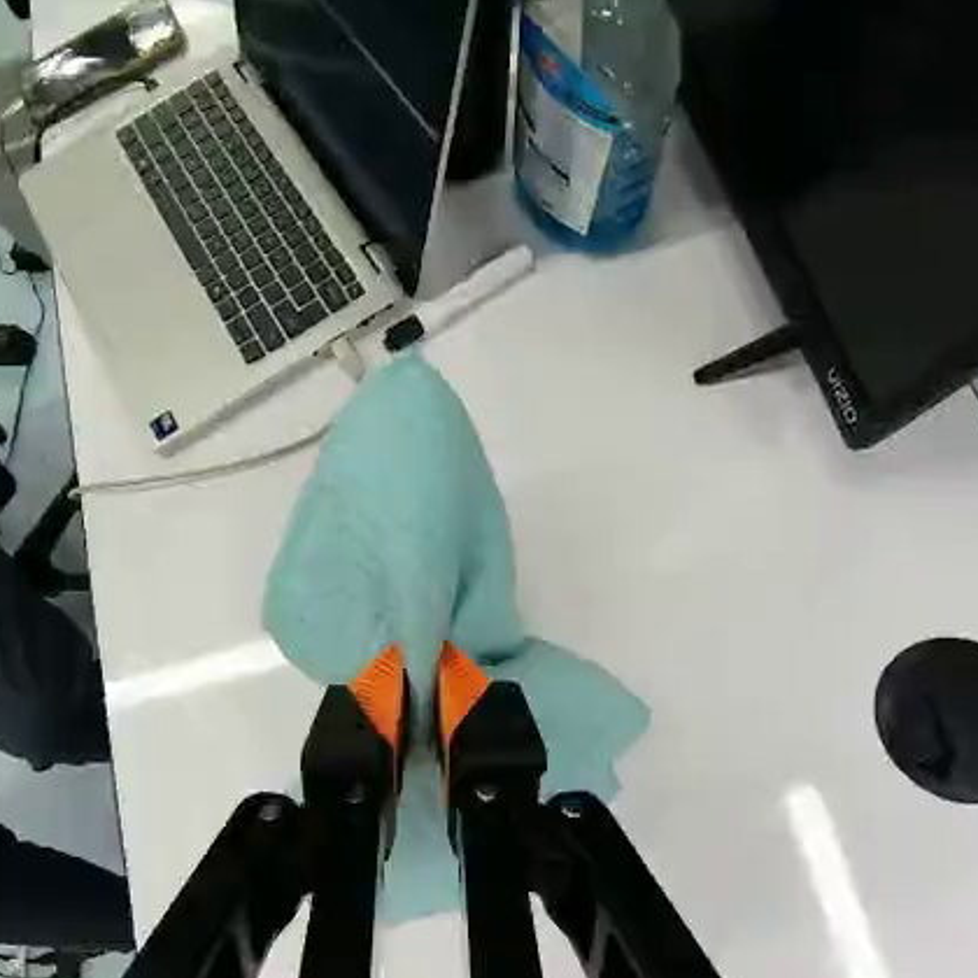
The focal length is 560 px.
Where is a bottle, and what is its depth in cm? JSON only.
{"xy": [597, 47], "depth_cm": 27.8}
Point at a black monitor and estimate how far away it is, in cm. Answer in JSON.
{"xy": [923, 150], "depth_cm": 21.3}
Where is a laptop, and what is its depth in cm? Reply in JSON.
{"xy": [231, 227], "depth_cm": 42.5}
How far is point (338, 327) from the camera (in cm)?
39.3
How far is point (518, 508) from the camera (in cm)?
36.0
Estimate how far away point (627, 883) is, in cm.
10.6
